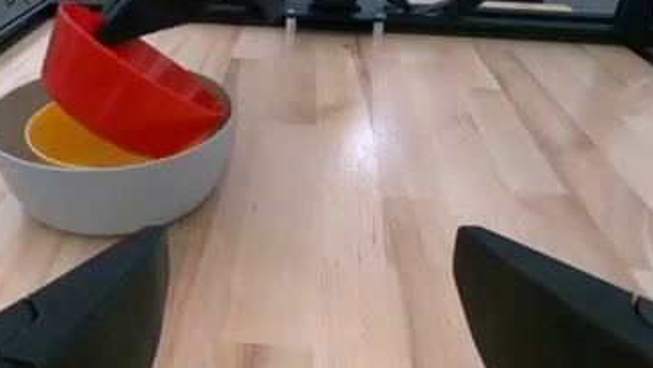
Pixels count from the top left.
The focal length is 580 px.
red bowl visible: yes
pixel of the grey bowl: (109,180)
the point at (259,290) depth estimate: 0.314 metres
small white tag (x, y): not in the image
